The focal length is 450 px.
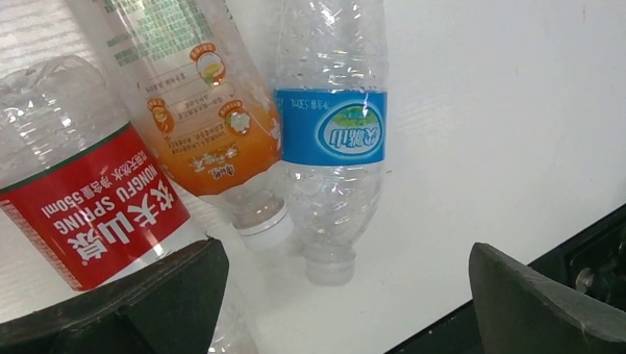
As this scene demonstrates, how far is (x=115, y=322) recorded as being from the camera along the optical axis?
0.087 m

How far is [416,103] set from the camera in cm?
32.9

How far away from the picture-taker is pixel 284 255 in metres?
0.309

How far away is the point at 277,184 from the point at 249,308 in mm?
104

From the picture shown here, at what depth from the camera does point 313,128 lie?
242 mm

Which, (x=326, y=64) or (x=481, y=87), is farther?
(x=481, y=87)

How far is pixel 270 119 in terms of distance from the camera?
0.747 ft

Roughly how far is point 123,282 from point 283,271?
0.688 feet

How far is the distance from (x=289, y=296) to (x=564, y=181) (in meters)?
0.293

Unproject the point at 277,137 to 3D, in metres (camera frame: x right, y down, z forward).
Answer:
(-0.017, -0.019, 0.232)

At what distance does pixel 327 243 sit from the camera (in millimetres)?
274

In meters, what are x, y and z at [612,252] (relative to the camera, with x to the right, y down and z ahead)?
(0.331, 0.083, 0.461)

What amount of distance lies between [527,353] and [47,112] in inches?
7.51

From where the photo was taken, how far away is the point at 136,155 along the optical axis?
21.2 centimetres

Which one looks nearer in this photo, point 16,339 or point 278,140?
point 16,339

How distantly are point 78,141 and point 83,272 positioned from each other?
57 millimetres

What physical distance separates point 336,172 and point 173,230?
0.290ft

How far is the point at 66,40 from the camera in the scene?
0.238 meters

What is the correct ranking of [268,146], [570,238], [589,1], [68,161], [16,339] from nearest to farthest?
[16,339]
[68,161]
[268,146]
[589,1]
[570,238]

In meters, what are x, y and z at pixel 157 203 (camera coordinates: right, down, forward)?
(-0.070, 0.013, 0.215)

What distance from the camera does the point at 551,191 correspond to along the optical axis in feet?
1.358

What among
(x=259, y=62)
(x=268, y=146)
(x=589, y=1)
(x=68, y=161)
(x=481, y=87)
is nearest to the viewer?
(x=68, y=161)

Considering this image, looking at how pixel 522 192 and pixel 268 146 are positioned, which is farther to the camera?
pixel 522 192
